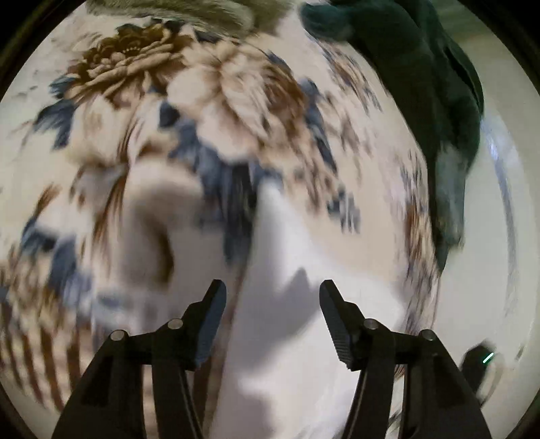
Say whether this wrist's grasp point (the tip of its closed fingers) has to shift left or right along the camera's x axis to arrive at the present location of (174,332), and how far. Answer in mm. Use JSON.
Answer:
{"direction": "left", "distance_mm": 38}

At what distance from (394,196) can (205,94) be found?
351 mm

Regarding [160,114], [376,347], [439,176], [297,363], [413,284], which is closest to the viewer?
[376,347]

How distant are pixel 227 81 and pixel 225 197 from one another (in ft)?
0.427

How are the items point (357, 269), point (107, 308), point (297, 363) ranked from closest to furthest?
point (107, 308), point (297, 363), point (357, 269)

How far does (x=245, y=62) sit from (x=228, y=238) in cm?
21.1

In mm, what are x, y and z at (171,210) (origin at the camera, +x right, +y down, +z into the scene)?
(-74, -13, 141)

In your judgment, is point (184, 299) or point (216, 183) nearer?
point (184, 299)

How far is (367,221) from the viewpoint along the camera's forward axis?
272 millimetres

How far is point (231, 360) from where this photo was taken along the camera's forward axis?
0.150 metres

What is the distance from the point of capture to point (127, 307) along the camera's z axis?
11.4 cm

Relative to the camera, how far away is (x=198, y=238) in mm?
151

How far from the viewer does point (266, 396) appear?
155 mm

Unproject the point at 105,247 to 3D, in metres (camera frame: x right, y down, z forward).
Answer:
(-0.117, 0.014, 0.111)

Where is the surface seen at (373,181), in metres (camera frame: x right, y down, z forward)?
(0.163, -0.074, 0.296)

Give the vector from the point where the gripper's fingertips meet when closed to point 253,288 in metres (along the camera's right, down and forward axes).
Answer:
(-0.015, 0.017, 0.040)

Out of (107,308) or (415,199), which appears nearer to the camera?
(107,308)

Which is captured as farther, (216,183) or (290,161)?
(290,161)

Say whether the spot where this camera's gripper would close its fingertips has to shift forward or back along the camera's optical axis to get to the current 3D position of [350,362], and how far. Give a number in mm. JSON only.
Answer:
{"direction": "back", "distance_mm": 65}

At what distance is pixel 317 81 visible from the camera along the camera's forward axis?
0.257 meters

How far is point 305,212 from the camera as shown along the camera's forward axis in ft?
0.689

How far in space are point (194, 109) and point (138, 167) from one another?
74mm

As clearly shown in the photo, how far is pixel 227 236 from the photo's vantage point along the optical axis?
16.4 cm

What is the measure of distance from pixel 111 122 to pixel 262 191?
0.152 metres

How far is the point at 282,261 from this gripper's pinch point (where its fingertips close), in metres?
0.059

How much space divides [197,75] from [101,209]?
157 mm

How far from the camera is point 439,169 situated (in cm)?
47.9
